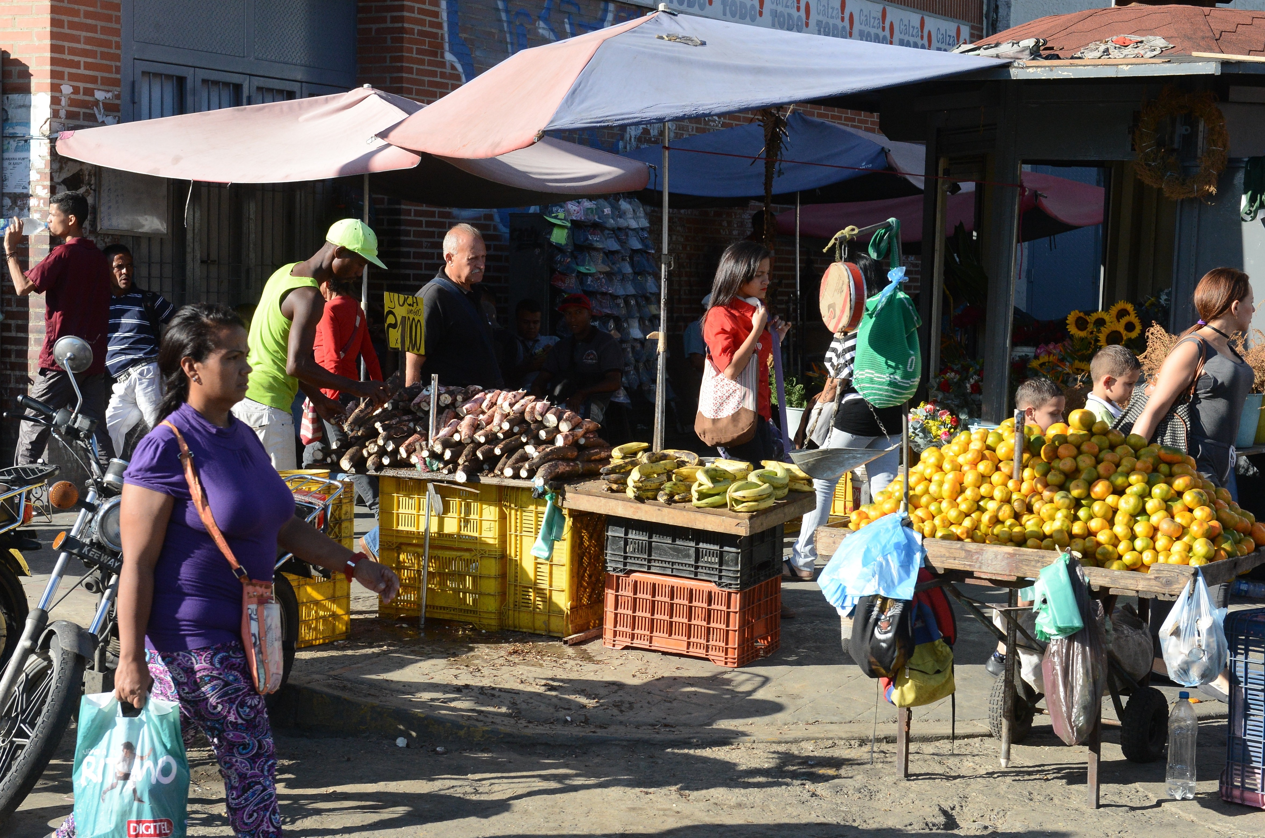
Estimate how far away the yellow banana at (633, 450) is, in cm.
661.7
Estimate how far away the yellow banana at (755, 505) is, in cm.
586.7
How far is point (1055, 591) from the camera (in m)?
4.445
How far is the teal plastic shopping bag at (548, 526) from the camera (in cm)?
621.5
